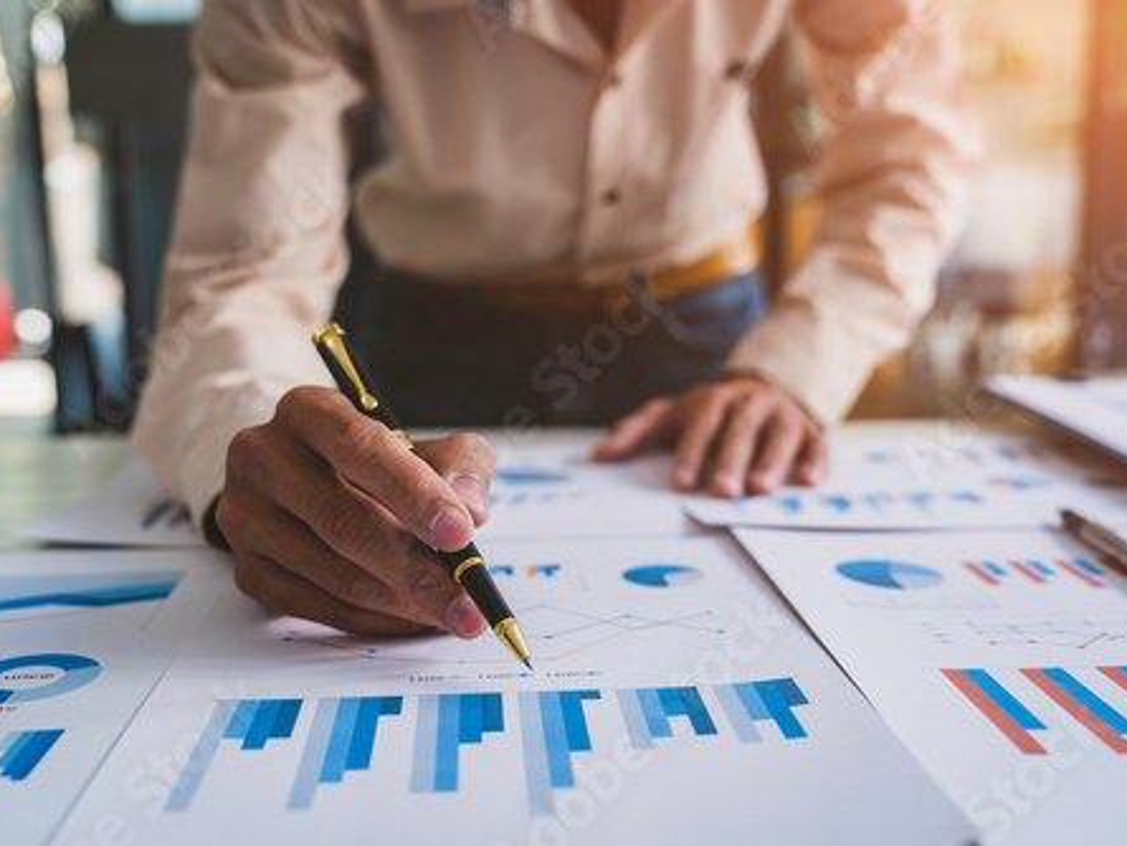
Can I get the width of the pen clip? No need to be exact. 5 millimetres
